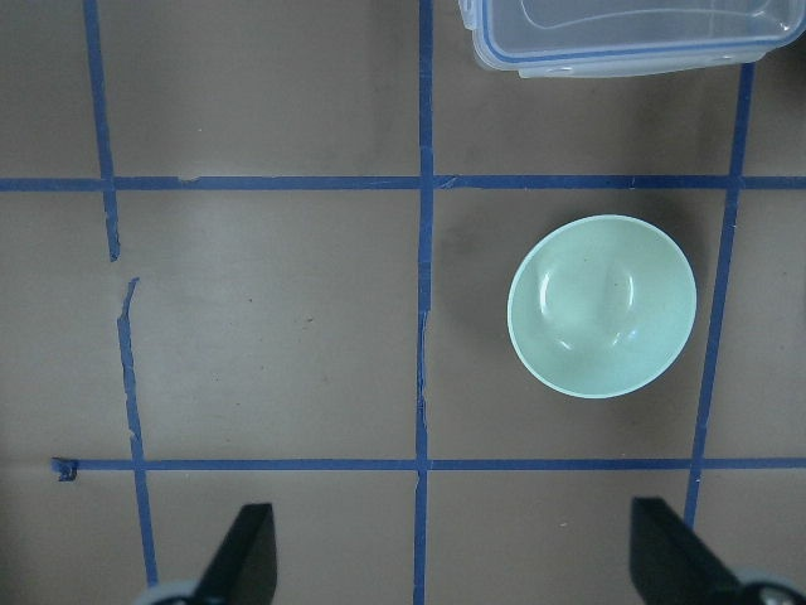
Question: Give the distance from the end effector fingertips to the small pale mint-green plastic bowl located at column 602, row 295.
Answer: About 342mm from the small pale mint-green plastic bowl located at column 602, row 295.

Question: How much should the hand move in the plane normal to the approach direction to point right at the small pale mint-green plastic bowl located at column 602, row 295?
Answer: To line the gripper up with the small pale mint-green plastic bowl located at column 602, row 295 in its own frame, it should move 143mm to the right and 29mm up.

